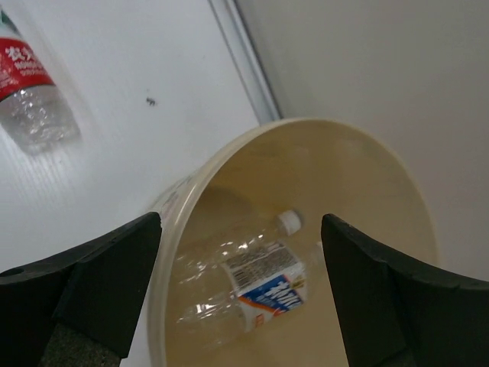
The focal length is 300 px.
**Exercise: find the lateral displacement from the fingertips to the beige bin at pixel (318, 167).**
7 cm to the right

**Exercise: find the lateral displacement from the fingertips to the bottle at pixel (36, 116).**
21 cm to the left

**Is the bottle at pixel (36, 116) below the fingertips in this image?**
no

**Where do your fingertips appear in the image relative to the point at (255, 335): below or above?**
above

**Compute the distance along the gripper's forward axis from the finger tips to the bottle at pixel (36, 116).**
15 cm

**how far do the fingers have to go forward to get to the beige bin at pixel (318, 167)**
10 cm

